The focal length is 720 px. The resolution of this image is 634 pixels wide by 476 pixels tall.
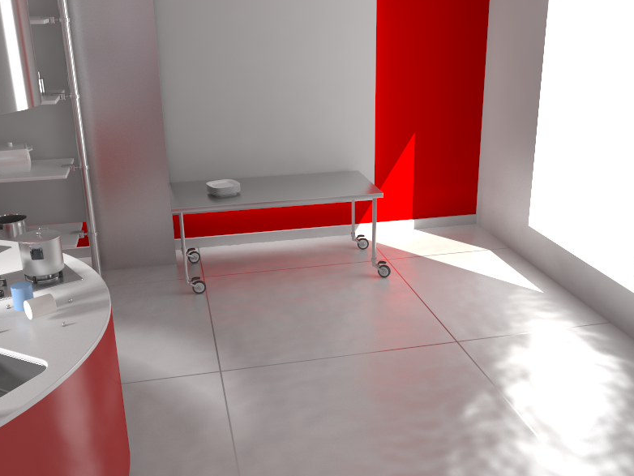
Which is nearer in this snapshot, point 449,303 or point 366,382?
point 366,382

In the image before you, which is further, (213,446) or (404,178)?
(404,178)

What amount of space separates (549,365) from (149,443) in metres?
2.34

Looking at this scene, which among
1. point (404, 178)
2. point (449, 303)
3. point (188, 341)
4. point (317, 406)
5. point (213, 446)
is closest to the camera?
point (213, 446)

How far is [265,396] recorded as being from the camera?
3996mm

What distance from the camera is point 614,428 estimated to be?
3634 millimetres

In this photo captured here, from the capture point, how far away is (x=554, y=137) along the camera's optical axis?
558 cm

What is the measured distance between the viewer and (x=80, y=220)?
572 centimetres

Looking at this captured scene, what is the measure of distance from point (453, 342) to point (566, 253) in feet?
4.32

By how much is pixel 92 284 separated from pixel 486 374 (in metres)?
2.27

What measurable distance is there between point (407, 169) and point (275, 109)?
56.0 inches

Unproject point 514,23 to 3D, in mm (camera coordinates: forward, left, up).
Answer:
(5746, -1585, 1718)

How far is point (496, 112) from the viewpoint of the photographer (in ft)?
20.3

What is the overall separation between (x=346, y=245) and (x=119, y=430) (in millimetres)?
3481

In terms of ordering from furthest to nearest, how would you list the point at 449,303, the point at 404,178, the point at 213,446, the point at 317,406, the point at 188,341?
the point at 404,178, the point at 449,303, the point at 188,341, the point at 317,406, the point at 213,446

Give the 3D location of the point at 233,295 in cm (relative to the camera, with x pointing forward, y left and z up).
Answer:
(531, 62, -42)

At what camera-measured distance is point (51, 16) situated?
5.13 meters

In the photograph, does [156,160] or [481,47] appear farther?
[481,47]

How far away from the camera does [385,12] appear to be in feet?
19.6

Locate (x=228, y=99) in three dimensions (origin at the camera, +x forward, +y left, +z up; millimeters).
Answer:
(5653, 691, 1081)

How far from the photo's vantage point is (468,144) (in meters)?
6.53

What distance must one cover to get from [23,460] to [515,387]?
2665mm

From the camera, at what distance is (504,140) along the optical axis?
6.08 meters
